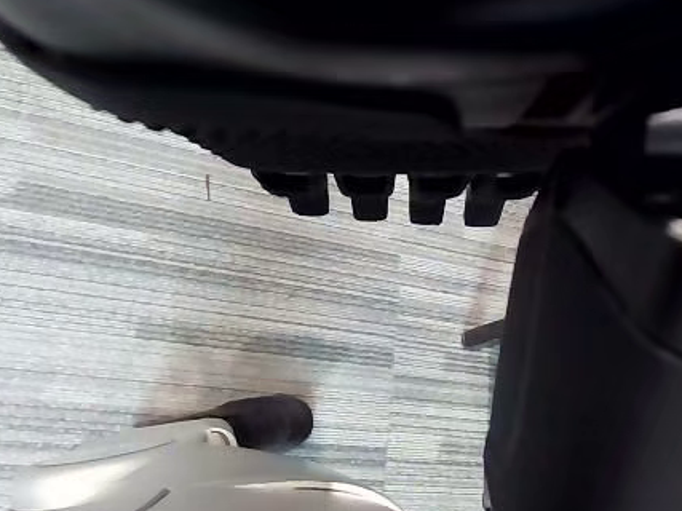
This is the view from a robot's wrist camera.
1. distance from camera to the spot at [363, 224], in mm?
Somewhere near 606mm.
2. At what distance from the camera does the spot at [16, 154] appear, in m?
The camera is 0.549m from the spot at [16, 154].
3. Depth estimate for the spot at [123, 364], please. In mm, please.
522mm, roughly.
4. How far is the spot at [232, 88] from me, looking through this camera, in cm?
Roughly 5.6cm from the viewpoint.
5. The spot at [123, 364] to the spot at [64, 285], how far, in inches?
Looks like 4.0in.
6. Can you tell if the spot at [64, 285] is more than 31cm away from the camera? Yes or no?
yes
